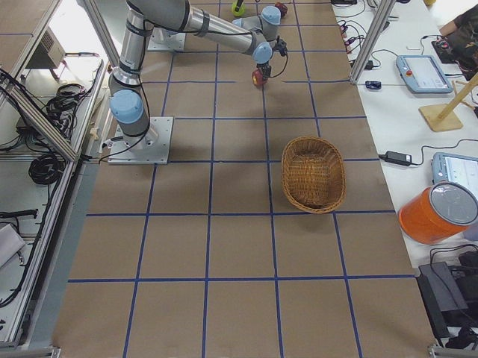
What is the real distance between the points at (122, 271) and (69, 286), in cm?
17.6
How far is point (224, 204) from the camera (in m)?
1.085
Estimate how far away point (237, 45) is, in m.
0.959
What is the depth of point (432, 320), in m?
0.878
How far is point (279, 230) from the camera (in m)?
1.030
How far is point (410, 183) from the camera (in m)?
1.208
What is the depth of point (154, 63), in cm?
148.6
